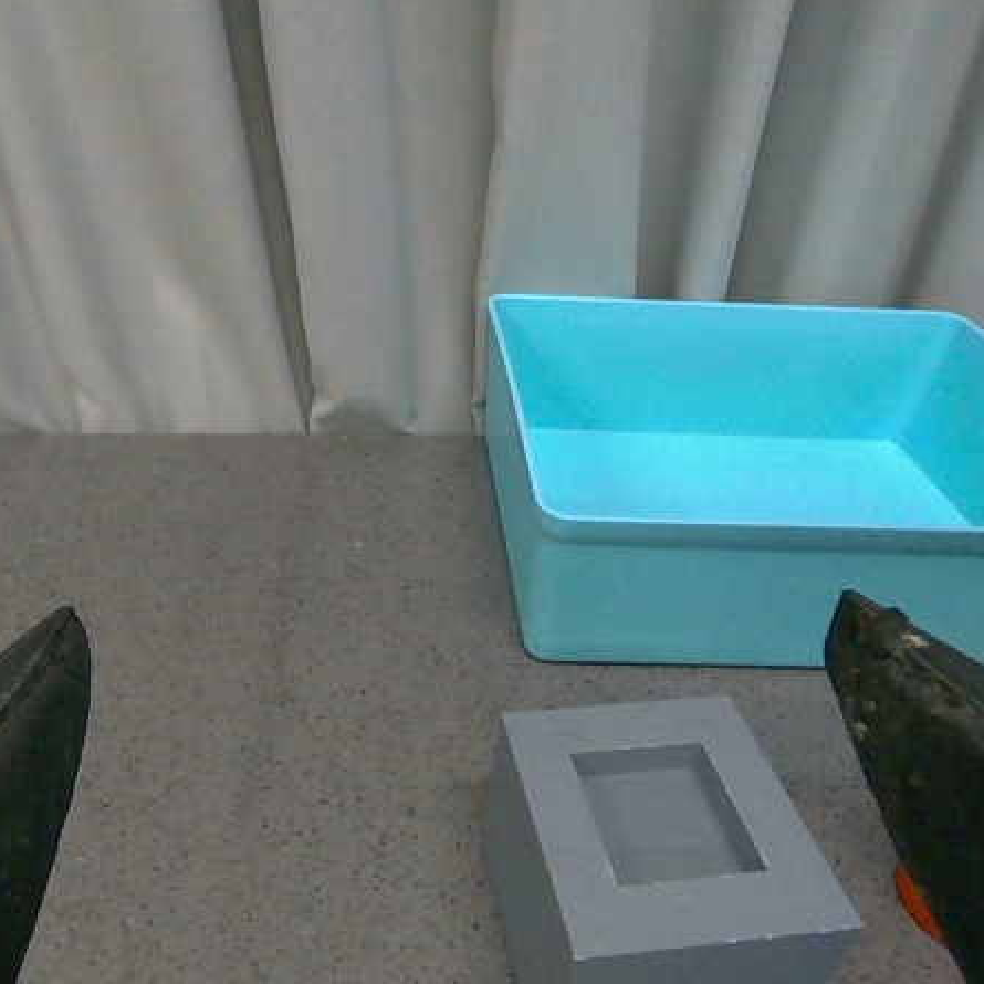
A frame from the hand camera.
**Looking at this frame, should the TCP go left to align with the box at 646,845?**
no

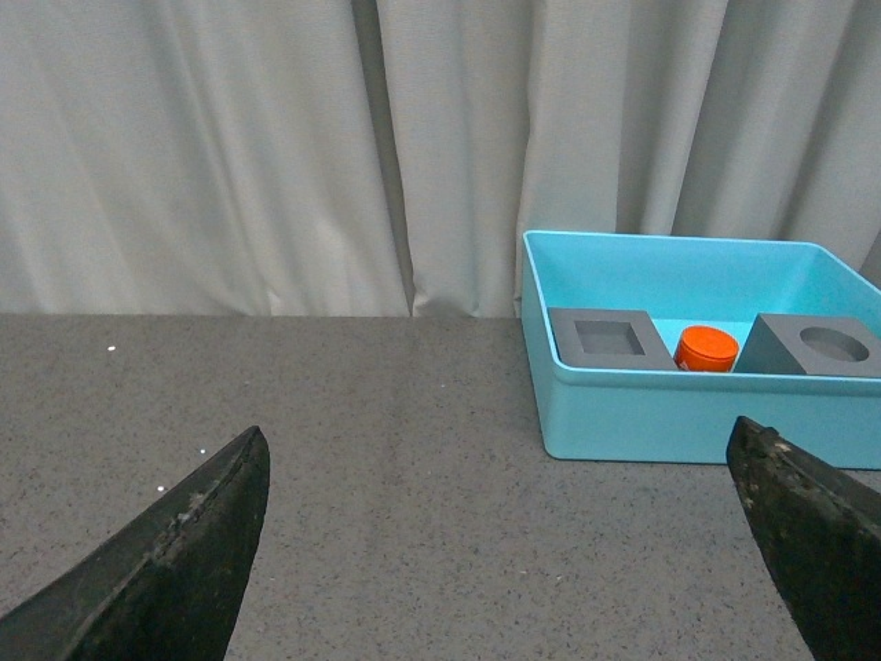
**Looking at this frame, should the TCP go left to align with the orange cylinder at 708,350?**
no

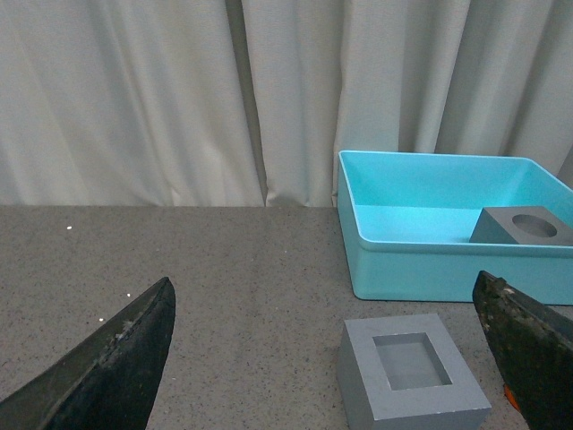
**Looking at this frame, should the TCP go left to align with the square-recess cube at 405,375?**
no

